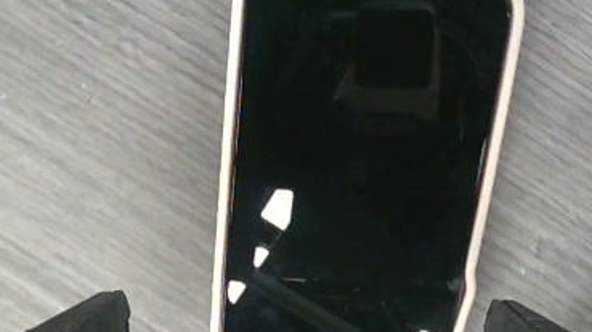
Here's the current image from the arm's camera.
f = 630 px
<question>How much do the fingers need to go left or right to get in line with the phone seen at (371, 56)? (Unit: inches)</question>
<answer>Right 0.7 in</answer>
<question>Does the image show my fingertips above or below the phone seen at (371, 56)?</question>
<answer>Below</answer>
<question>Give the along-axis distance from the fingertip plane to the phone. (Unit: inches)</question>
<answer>2.5 in</answer>
